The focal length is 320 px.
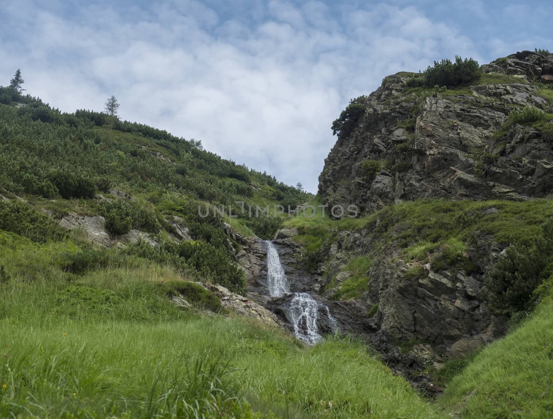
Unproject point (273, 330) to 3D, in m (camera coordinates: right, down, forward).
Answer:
(-0.09, 3.22, 8.66)

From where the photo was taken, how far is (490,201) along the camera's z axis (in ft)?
48.7

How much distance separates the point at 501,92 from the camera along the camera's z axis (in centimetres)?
2395

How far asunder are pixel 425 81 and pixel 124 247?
1140 inches

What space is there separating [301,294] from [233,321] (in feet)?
29.7

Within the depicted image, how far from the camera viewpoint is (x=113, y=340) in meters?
4.43

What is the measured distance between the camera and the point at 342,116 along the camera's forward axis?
3631cm

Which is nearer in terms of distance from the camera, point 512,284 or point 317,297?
point 512,284

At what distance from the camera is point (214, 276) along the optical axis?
13.9 m

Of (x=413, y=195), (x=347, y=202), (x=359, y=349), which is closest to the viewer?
(x=359, y=349)

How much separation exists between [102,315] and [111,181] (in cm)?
1638

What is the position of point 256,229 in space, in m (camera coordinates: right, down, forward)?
(-1.92, 1.97, 31.41)

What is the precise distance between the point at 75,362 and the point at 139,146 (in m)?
44.0

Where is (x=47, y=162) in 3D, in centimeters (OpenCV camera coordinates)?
(-1375, -282, 1950)

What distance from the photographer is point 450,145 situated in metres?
20.7

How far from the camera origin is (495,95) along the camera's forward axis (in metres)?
23.9

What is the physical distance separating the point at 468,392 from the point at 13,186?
1736cm

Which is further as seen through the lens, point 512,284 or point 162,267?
point 162,267

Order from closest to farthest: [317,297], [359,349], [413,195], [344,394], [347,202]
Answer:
[344,394]
[359,349]
[317,297]
[413,195]
[347,202]

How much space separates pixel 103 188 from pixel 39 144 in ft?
27.9

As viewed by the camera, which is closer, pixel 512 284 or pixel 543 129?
pixel 512 284

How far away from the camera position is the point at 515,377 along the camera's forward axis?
6.39m

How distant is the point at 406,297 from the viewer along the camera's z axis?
12234mm
